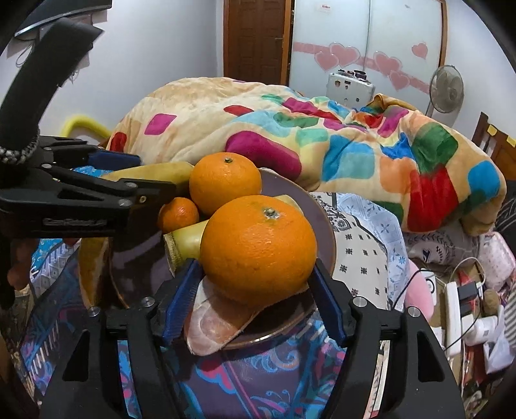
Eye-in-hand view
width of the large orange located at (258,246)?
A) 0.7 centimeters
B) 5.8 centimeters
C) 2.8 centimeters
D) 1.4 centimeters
B
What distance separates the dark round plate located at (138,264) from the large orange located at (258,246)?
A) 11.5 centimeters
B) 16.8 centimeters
A
